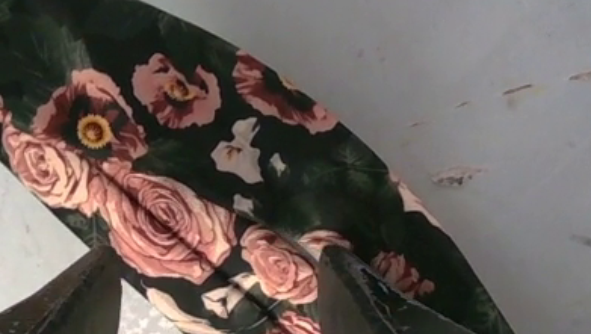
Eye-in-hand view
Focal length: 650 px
The surface at (x=496, y=24) — depth, in millimeters? A rough figure will do. Use a full sentence. The surface at (x=496, y=24) lies at roughly 126 millimeters from the camera.
Need depth of the surface at (x=256, y=88) from the camera. Answer in millimeters. A rough figure will do. Use a full sentence. The surface at (x=256, y=88) lies at roughly 127 millimeters from the camera.
Compute the depth of the surface at (x=192, y=204) in camera coordinates. Answer in millimeters. A rough figure will do. Use a full sentence. Seen from the camera, the surface at (x=192, y=204) lies at a depth of 135 millimeters.
camera to the surface at (x=188, y=289) distance pls
Answer in millimeters. A rough figure will do. Use a full sentence. The camera's distance to the surface at (x=188, y=289) comes out to 145 millimeters.
How far away from the viewer does the surface at (x=384, y=256) sit, in millimeters? A rough figure will do. Use a full sentence. Measured from the camera, the surface at (x=384, y=256) is 132 millimeters away.
Where along the depth axis is the surface at (x=578, y=218), counting from the camera, in millimeters? A rough figure will do. Use a full sentence. The distance from the camera to the surface at (x=578, y=218) is 132 millimeters.
what depth is the surface at (x=437, y=79) at
Answer in millimeters. A rough figure will do. Use a full sentence. The camera sees the surface at (x=437, y=79) at a depth of 132 millimeters.
